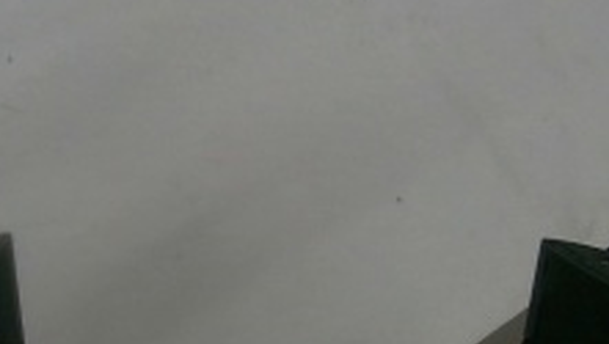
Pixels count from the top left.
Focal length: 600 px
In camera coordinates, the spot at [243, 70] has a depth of 184 mm.
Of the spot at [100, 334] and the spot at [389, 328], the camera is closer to the spot at [100, 334].
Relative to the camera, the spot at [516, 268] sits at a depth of 208 mm.
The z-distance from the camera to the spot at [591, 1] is 221 mm.
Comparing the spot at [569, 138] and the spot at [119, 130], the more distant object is the spot at [569, 138].
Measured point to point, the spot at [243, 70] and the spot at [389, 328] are 93 mm apart.
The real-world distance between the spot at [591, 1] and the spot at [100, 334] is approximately 193 mm.
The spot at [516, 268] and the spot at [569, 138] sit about 47 mm from each other.
